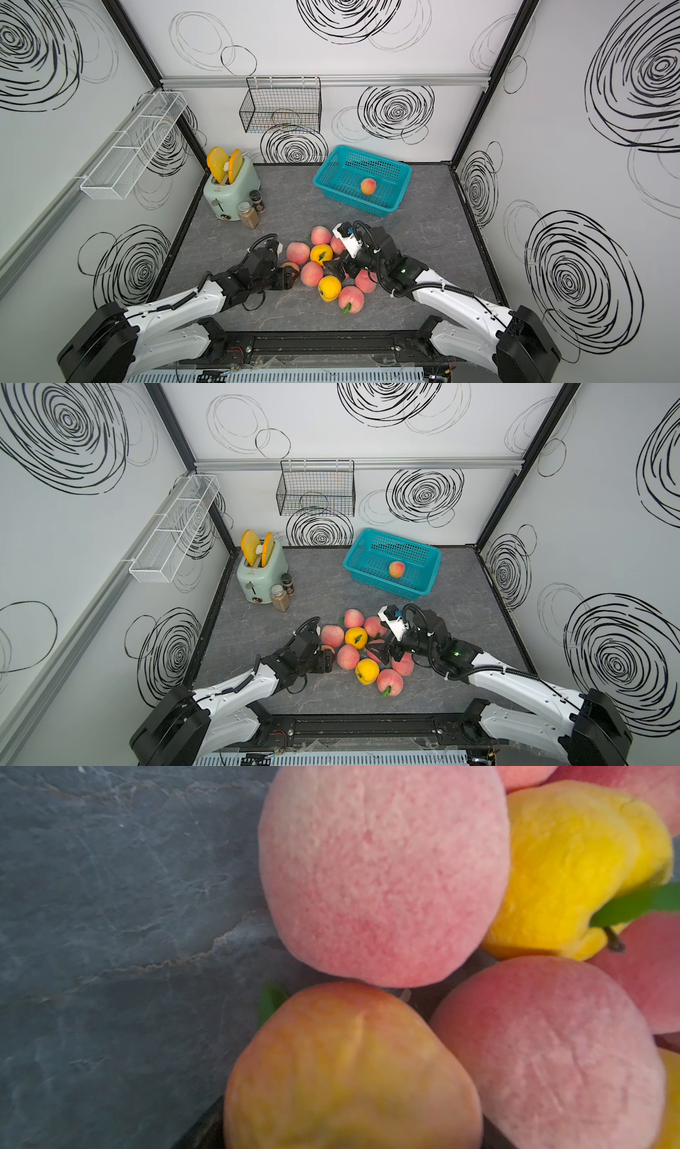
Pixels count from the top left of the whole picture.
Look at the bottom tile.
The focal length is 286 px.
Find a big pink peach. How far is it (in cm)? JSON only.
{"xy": [382, 854], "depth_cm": 6.5}
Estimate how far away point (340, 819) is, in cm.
6.5
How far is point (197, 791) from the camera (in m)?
0.12
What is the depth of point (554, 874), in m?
0.10
